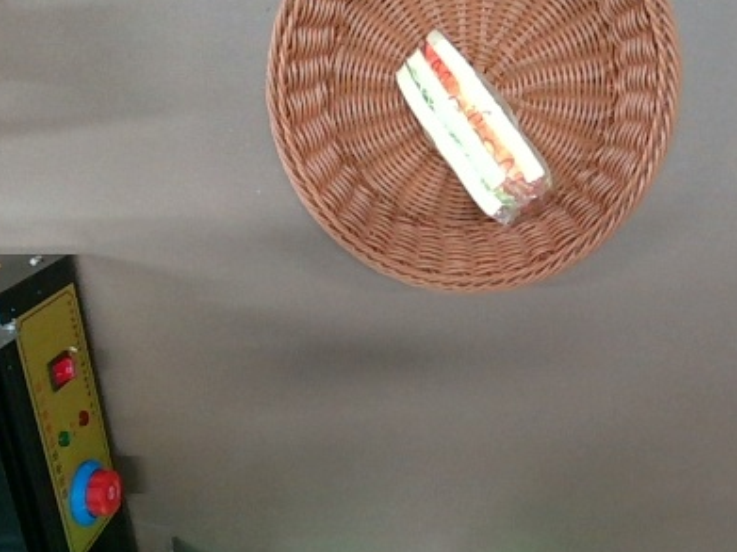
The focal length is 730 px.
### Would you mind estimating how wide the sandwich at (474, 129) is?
5.4 centimeters.

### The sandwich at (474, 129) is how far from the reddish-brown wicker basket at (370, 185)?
12.6 centimeters.

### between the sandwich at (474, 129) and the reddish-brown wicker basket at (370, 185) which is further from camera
The reddish-brown wicker basket.

